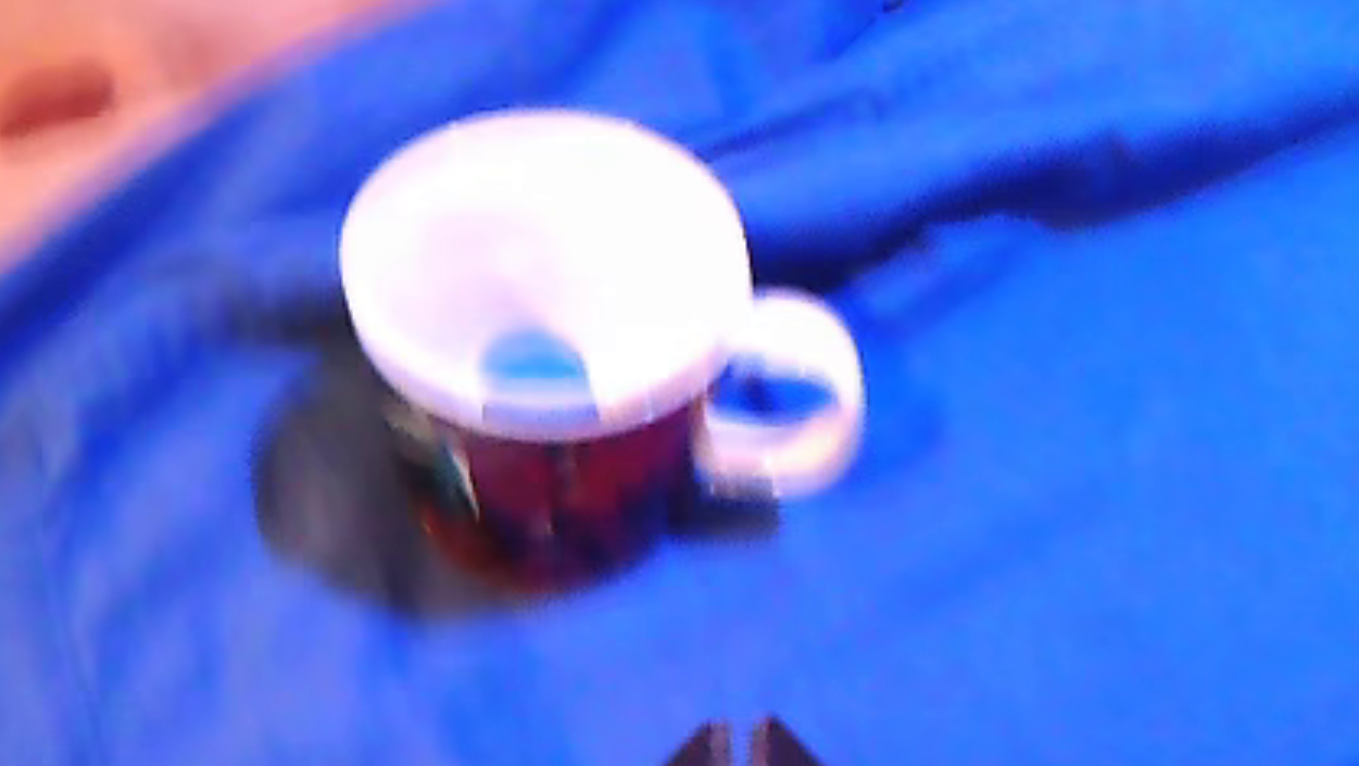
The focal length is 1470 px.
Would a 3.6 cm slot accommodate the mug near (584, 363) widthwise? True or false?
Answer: False.
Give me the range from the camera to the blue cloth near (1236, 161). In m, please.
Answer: I'd estimate 0.419 m.
